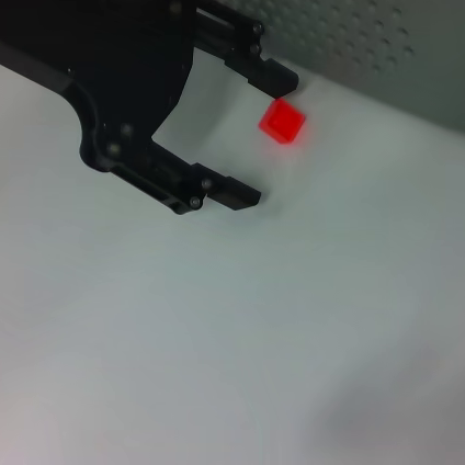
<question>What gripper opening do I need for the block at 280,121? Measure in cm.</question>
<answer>1.9 centimeters</answer>
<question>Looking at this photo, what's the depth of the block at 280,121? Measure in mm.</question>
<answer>316 millimeters</answer>
